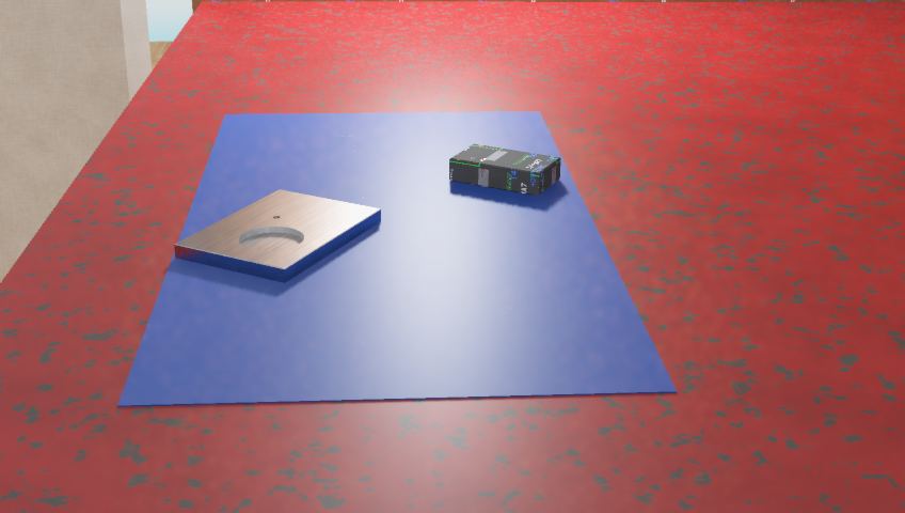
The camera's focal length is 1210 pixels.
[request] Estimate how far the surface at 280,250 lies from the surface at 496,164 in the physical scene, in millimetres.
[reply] about 196 millimetres
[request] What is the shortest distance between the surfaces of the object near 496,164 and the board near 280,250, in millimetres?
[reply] about 94 millimetres
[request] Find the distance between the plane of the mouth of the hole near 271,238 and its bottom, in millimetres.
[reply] about 4 millimetres
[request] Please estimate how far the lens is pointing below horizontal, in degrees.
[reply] about 23 degrees
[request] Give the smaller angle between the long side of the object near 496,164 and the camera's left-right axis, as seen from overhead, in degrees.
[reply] about 27 degrees
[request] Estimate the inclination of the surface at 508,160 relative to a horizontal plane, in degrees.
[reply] about 0 degrees
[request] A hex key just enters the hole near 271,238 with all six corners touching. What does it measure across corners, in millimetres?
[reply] about 40 millimetres
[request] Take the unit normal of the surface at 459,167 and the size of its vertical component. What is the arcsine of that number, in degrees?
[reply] about 0 degrees
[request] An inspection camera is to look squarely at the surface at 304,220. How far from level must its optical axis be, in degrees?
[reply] about 90 degrees
